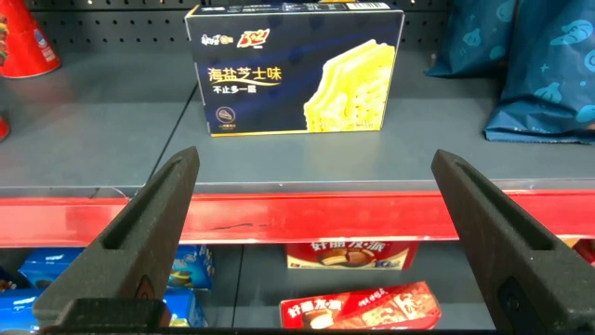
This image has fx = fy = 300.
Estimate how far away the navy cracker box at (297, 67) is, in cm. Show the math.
Physical size ≈ 18.4 cm
Edge pixels: (197, 71), (393, 64)
Apparent size = √((393 - 197)² + (71 - 64)²) = 196 px
Depth = focal length · physical size / apparent size = 300 · 18.4 / 196 = 28.2 cm
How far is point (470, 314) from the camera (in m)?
0.614
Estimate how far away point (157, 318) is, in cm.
6.0
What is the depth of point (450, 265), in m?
0.686
